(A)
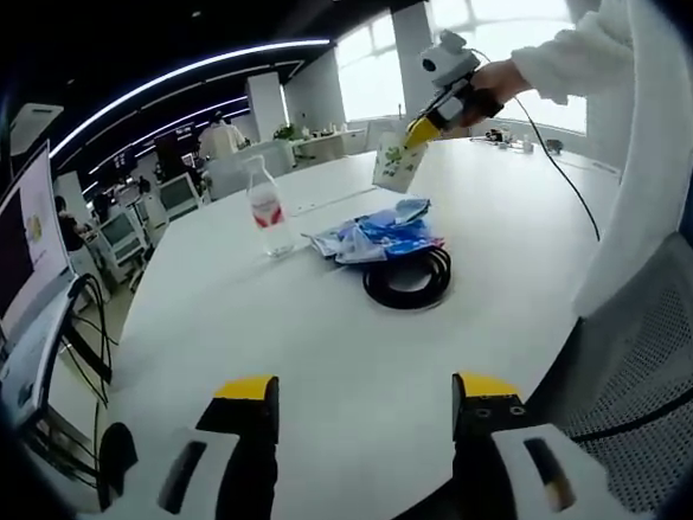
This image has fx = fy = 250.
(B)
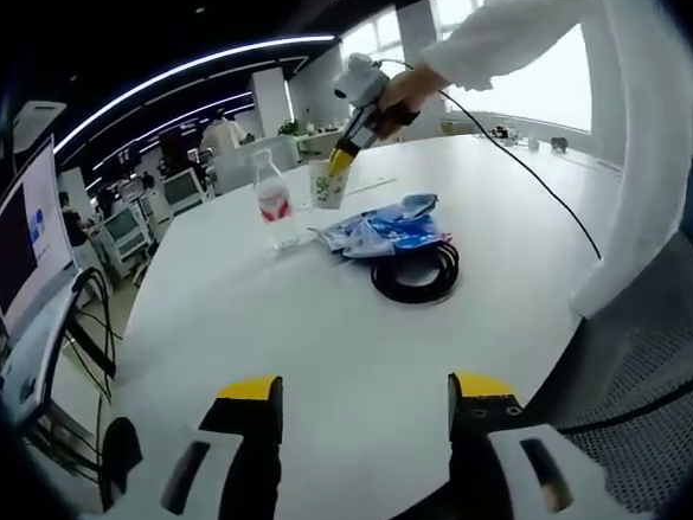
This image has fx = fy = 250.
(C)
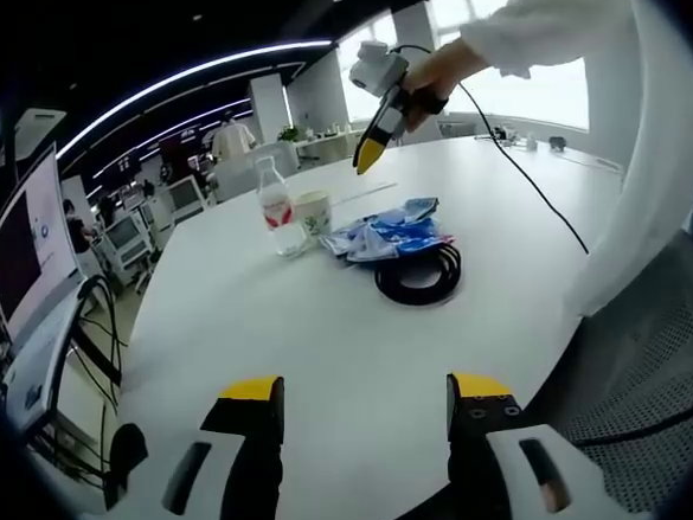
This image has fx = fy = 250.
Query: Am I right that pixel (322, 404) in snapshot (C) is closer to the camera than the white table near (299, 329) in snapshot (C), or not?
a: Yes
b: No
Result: a
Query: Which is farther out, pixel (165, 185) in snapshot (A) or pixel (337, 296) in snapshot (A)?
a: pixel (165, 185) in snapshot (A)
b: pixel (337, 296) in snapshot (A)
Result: a
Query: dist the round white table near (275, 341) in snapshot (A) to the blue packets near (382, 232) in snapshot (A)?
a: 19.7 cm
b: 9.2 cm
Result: a
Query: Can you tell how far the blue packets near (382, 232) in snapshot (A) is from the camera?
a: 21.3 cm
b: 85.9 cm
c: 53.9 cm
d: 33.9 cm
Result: d
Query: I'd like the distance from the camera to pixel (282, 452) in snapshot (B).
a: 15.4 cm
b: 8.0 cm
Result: a
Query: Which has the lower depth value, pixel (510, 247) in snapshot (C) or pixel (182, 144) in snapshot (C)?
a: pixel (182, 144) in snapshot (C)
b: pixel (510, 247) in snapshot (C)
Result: b
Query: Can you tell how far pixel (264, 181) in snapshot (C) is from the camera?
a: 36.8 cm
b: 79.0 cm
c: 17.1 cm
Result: a
